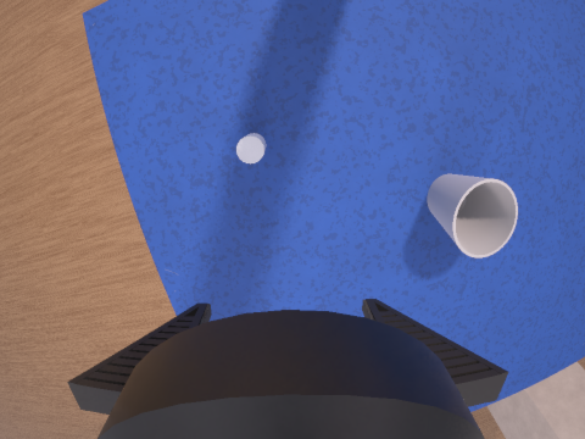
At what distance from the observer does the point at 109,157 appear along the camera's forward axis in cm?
125.3

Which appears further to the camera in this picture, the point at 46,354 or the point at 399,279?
the point at 46,354

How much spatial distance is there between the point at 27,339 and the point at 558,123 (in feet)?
8.017

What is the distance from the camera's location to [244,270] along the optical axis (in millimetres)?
404

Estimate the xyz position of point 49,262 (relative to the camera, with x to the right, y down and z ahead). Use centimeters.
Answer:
(-120.3, 21.7, 138.5)

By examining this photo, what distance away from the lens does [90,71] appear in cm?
113.7

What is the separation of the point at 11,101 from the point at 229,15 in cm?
151.8

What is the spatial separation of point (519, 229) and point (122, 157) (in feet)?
1.715

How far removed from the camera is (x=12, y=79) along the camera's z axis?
1106 millimetres

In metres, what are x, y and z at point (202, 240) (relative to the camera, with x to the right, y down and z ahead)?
(-0.105, 0.025, 0.391)

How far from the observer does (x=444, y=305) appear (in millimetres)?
433

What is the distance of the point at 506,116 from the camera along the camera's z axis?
35.7 centimetres

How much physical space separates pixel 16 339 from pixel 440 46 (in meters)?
2.422

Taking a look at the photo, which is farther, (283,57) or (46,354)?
(46,354)

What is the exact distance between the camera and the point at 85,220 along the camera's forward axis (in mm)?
1328

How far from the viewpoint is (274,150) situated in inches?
14.28

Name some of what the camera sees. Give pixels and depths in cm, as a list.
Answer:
- cylinder (251, 148): 31.6 cm
- cup (477, 214): 36.1 cm

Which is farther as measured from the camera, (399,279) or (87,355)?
(87,355)
